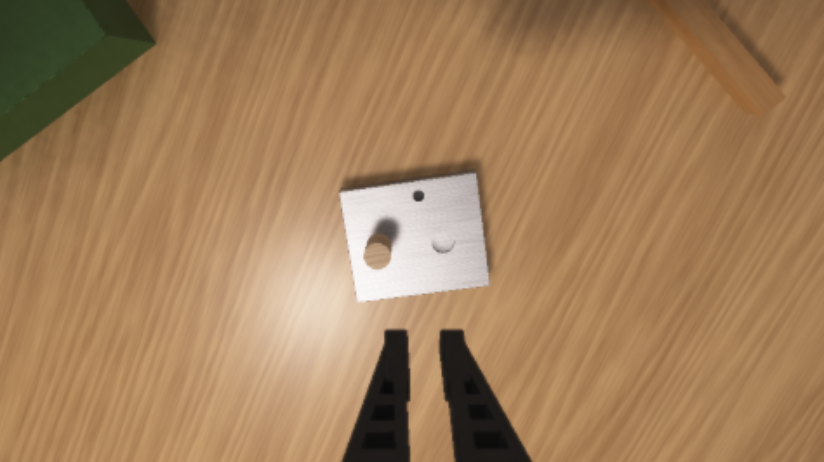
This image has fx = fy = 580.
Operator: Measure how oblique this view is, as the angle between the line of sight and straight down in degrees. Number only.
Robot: 14
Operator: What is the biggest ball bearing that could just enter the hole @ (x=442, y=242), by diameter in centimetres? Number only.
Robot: 1.3
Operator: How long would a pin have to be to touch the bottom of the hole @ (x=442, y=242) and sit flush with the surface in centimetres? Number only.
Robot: 0.3
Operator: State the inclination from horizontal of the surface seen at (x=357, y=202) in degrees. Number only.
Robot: 0
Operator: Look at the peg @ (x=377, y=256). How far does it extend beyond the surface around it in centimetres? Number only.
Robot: 2.1
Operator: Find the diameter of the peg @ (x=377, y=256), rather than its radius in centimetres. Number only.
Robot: 1.4
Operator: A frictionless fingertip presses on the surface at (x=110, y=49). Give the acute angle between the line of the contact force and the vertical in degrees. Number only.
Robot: 90
